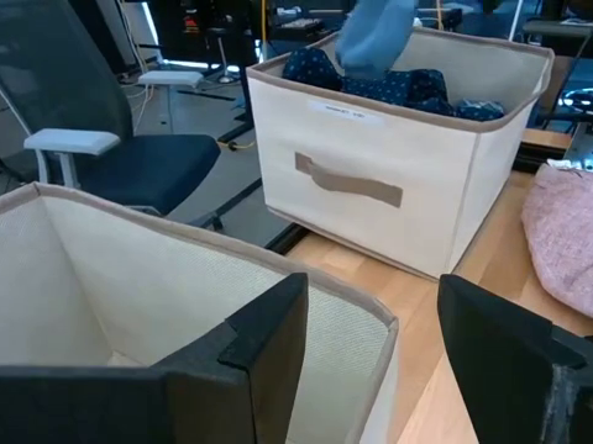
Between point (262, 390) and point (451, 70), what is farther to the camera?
point (451, 70)

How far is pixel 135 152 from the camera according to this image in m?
1.773

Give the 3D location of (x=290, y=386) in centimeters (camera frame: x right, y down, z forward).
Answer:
(-0.1, 3.5, 8.5)

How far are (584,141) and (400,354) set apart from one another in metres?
0.577

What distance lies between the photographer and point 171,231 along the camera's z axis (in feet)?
0.866

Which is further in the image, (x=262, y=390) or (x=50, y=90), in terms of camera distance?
(x=50, y=90)

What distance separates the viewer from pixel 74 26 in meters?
1.629

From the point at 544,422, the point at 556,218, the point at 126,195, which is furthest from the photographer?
the point at 126,195

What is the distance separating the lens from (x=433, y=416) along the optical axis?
0.348 metres

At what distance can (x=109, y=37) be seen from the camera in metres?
4.657

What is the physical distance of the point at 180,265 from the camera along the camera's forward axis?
27.3 centimetres

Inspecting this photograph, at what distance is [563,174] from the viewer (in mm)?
558

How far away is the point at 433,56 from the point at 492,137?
12.85 inches

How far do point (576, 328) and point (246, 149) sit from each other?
297.8 centimetres

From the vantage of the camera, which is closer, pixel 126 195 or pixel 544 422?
pixel 544 422

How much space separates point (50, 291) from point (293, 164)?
0.298m

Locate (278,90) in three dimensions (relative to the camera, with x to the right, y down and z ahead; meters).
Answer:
(-0.020, -0.151, 0.464)

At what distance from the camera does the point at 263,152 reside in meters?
0.542

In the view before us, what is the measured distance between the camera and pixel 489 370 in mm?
74

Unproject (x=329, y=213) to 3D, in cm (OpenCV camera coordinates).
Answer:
(4.5, -1.1, 53.5)

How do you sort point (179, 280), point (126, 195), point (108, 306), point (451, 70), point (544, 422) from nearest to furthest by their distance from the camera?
point (544, 422)
point (179, 280)
point (108, 306)
point (451, 70)
point (126, 195)

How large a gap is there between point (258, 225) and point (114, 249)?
2.040 metres

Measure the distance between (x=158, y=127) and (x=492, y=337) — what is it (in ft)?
12.217
